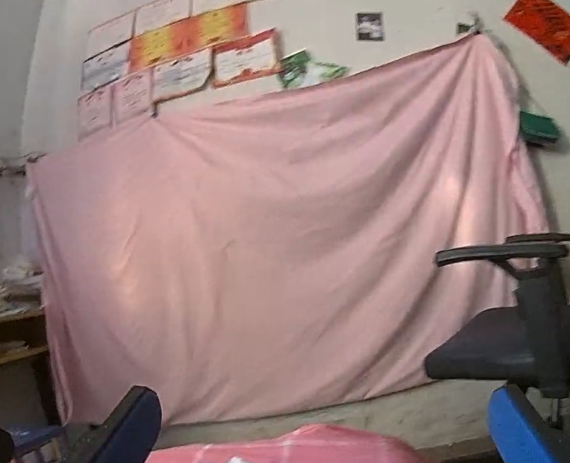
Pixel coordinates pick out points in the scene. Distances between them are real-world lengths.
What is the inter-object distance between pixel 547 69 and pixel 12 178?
2349 millimetres

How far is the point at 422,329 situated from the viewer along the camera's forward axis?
1.113 meters

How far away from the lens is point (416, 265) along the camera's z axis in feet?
3.702

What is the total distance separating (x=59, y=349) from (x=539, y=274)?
4.784ft

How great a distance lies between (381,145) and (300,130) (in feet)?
0.889

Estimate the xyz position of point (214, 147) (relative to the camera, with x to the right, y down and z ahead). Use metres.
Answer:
(-0.249, -0.299, 1.311)

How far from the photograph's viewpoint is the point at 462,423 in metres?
1.097

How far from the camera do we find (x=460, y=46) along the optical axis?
1.171m

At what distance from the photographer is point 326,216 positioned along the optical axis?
1212 millimetres

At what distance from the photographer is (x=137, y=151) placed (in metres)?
1.372

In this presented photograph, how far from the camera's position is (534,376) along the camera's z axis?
0.499 meters

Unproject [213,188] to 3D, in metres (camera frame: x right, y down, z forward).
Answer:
(-0.244, -0.149, 1.296)

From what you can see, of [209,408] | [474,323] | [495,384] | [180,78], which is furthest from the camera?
[180,78]

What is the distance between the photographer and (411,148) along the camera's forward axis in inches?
46.29

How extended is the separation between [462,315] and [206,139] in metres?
1.043

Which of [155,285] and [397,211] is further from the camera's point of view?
[155,285]

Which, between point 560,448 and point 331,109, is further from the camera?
point 331,109

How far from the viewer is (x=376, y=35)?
127.4 centimetres

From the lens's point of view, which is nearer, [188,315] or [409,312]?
[409,312]

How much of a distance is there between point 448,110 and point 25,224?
5.947 ft

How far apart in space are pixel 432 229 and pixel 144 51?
137.1cm

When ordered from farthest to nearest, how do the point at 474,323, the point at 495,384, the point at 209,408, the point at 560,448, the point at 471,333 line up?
1. the point at 209,408
2. the point at 495,384
3. the point at 474,323
4. the point at 471,333
5. the point at 560,448

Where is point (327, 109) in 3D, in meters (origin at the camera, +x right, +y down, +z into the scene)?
(0.137, -0.415, 1.249)
